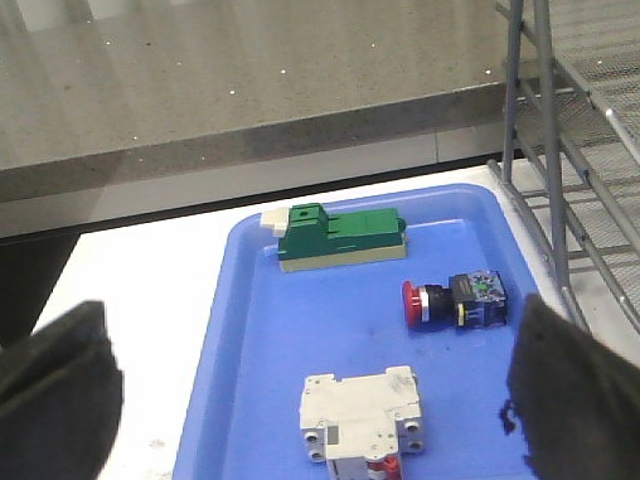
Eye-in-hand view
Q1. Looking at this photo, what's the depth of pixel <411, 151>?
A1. Roughly 68.2 centimeters from the viewpoint.

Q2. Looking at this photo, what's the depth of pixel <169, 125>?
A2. Roughly 69.9 centimeters from the viewpoint.

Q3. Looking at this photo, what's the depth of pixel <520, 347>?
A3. Roughly 10.8 centimeters from the viewpoint.

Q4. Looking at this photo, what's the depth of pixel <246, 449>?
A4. Roughly 43.2 centimeters from the viewpoint.

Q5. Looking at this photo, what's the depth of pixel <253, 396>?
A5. Roughly 47.0 centimeters from the viewpoint.

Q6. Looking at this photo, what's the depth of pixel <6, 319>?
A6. Roughly 80.4 centimeters from the viewpoint.

